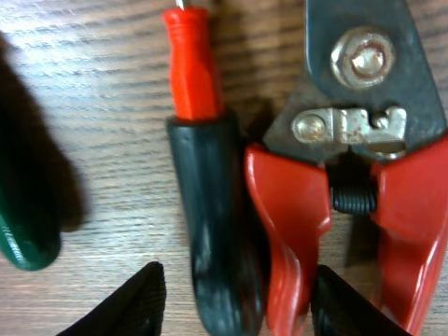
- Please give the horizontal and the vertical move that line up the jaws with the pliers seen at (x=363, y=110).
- The sideways and vertical offset from the gripper's axis to the pliers seen at (x=363, y=110) is 2.8 centimetres right and 5.5 centimetres up.
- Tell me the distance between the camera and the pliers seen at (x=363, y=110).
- The image puts the pliers seen at (x=363, y=110) at a depth of 6.6 centimetres.
